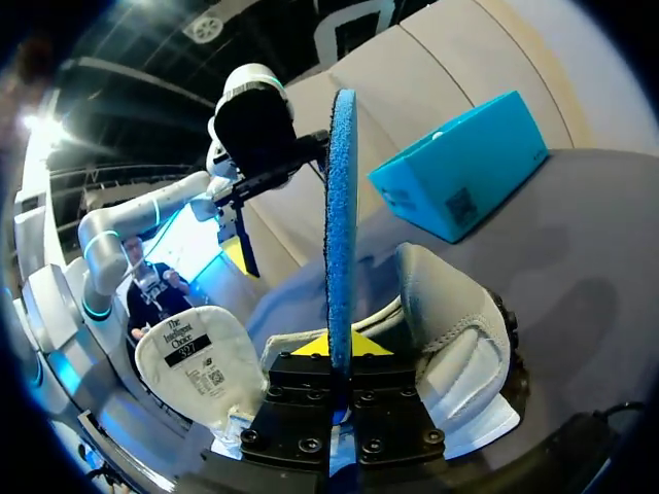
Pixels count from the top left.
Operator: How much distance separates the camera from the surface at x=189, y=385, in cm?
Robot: Approx. 9.2cm
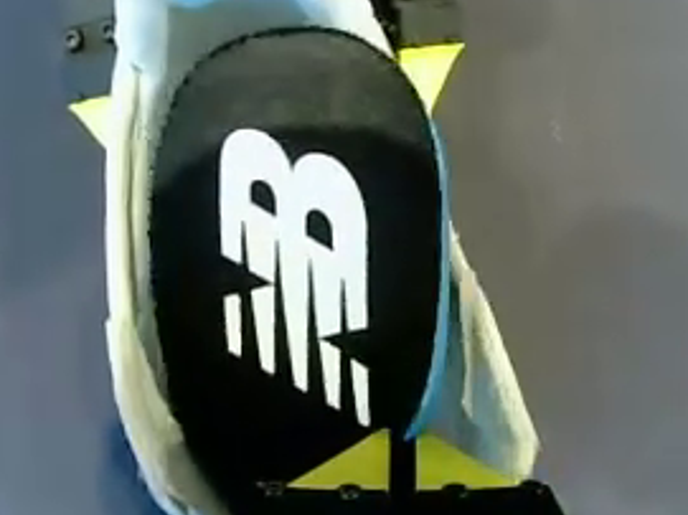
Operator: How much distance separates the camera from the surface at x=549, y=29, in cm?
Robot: Approx. 19.9cm
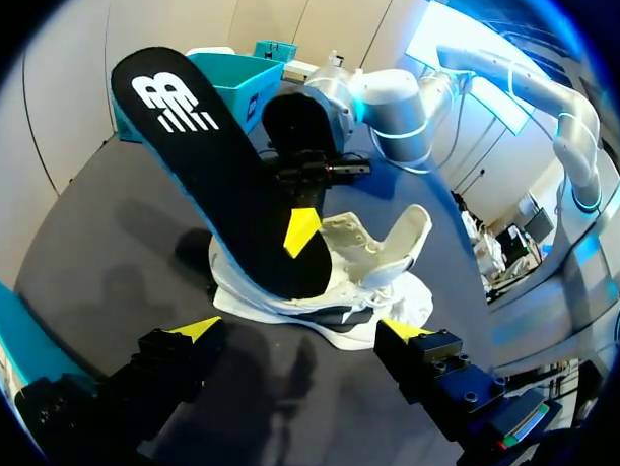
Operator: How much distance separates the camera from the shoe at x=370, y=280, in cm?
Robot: Approx. 15.7cm
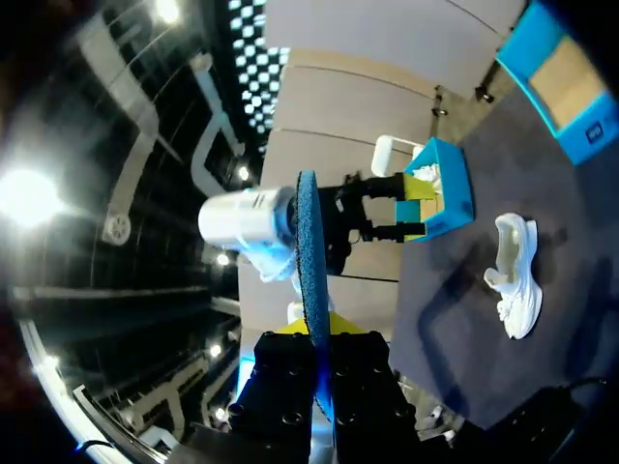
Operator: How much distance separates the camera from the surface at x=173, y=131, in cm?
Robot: Approx. 328.0cm
